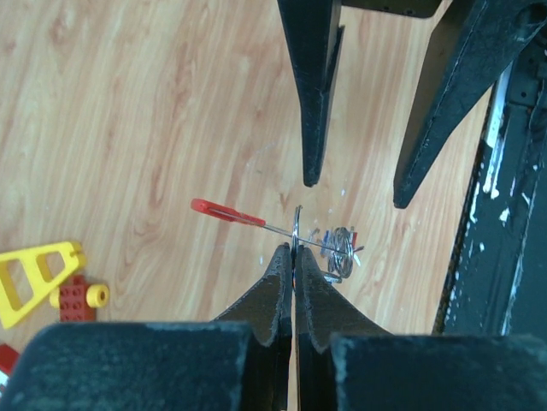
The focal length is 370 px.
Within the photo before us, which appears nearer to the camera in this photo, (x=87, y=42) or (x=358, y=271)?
(x=358, y=271)

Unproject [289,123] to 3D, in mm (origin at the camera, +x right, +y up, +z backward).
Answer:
(20, 99, -450)

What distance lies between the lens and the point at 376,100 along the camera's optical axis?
17.12 inches

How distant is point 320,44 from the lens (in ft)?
0.367

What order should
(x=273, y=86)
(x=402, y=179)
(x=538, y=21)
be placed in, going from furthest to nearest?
1. (x=273, y=86)
2. (x=402, y=179)
3. (x=538, y=21)

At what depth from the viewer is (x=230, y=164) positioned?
459mm

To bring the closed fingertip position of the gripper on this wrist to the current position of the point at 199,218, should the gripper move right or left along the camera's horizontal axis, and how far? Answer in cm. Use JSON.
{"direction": "left", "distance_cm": 9.9}

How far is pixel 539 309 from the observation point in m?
0.388

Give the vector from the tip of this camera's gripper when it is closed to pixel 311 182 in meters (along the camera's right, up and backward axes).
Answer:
(0.007, 0.028, -0.005)

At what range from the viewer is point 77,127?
49.6 centimetres

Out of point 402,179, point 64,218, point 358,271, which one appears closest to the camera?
point 402,179

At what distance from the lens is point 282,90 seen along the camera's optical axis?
0.454m

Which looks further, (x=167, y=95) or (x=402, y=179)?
(x=167, y=95)

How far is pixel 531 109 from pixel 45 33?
2.035 feet

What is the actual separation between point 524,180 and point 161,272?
0.443m

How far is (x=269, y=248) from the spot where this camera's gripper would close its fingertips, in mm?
298

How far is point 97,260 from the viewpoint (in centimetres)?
48.0

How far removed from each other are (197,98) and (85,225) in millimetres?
215

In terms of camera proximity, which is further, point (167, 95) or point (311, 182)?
point (167, 95)

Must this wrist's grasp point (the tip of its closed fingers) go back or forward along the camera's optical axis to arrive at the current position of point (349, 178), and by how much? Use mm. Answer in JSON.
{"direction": "forward", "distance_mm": 286}

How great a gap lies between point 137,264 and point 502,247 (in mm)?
435

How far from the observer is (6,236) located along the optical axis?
0.503 metres

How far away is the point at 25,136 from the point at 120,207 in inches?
6.53

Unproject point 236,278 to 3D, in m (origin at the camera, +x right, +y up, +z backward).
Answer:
(-0.044, -0.088, -0.449)

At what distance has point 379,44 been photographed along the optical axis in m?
0.438

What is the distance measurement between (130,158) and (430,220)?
376 mm

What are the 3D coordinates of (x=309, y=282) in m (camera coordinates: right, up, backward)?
(0.010, -0.021, -0.102)
